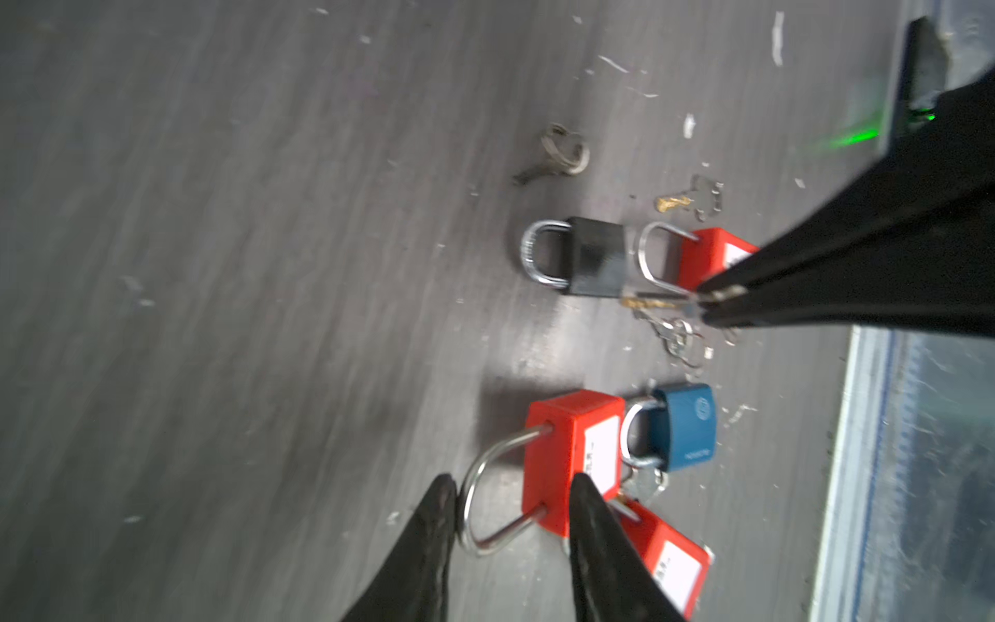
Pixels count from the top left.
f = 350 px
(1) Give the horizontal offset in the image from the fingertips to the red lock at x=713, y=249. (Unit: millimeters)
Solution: Something like 103 millimeters right.
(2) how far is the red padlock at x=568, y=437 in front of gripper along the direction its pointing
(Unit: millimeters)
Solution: I'd say 22 millimeters.
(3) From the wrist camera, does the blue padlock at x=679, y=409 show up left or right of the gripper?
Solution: Right, I think.
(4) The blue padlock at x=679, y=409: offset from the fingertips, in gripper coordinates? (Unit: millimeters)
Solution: The gripper should go 84 millimeters right, 35 millimeters down and 67 millimeters forward.
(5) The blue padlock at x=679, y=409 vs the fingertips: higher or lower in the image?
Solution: In the image, the blue padlock at x=679, y=409 appears higher than the fingertips.
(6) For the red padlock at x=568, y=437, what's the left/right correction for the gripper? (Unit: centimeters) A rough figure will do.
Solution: Roughly 2 centimeters right.
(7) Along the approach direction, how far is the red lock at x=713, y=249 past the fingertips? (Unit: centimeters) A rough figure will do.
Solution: That'd be 10 centimeters.
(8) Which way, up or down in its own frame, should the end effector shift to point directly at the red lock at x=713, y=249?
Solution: In the gripper's own frame, pointing straight at the red lock at x=713, y=249 requires the gripper to move up.
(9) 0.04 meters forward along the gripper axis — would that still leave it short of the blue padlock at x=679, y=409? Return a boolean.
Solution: True
